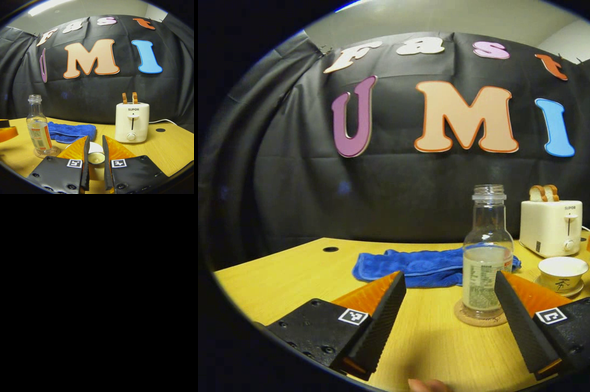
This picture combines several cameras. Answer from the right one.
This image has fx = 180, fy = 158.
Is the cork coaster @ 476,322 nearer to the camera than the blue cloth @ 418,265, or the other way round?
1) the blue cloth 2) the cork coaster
2
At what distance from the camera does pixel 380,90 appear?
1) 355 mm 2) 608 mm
2
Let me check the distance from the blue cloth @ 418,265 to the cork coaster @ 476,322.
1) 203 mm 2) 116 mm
1
